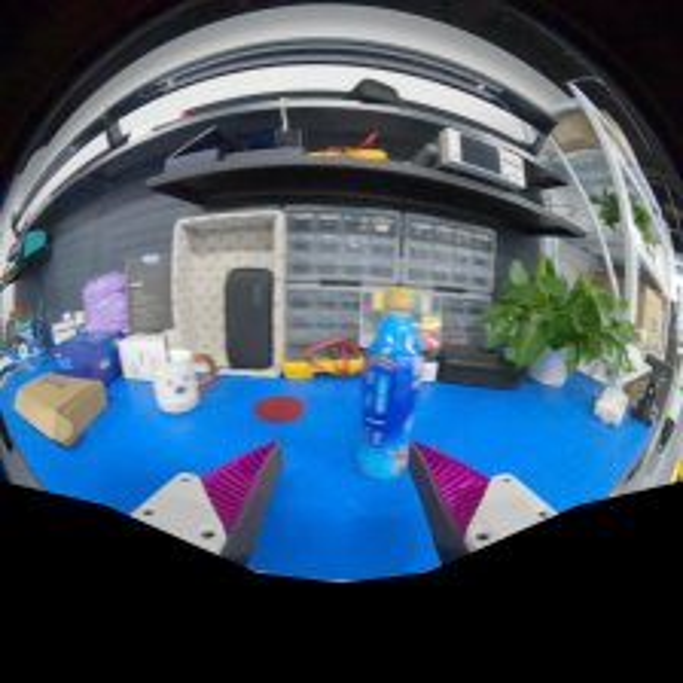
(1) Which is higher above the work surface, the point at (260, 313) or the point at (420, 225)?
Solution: point at (420, 225)
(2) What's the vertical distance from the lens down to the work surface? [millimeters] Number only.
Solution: 248
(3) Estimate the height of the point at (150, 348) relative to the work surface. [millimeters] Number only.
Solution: 77
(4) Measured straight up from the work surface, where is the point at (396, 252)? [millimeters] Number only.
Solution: 279
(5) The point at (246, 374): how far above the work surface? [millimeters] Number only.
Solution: 0
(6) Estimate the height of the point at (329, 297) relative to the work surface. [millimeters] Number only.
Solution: 161
